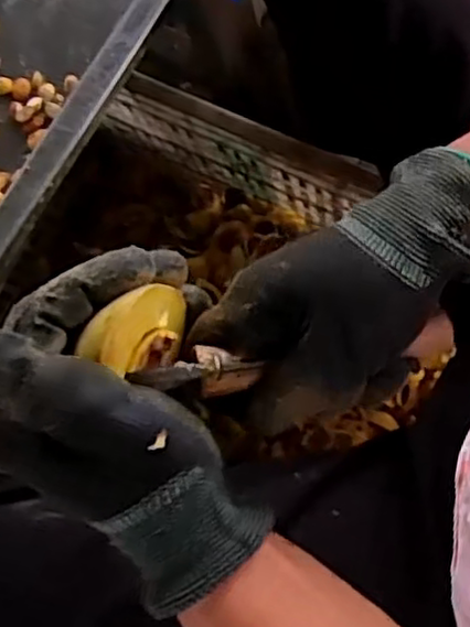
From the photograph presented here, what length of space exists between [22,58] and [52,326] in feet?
1.160

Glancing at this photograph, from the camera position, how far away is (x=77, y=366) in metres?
0.264

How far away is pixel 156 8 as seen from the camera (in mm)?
501

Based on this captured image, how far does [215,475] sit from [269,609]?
0.052m

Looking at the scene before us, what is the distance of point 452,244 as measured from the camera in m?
0.290

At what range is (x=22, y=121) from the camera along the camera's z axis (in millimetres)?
551

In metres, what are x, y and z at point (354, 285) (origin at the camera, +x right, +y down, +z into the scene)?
(0.047, -0.011, 0.291)

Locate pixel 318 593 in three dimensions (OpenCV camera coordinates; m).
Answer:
(0.033, 0.105, 0.301)

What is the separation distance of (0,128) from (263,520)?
0.378 meters

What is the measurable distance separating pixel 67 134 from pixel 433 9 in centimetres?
25.0

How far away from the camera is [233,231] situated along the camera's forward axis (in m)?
0.815

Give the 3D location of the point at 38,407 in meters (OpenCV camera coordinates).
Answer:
(-0.063, 0.029, 0.259)

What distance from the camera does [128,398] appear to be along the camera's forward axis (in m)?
0.269

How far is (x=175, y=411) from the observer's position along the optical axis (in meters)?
0.277

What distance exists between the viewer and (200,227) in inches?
32.88

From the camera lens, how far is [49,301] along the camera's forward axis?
11.20 inches
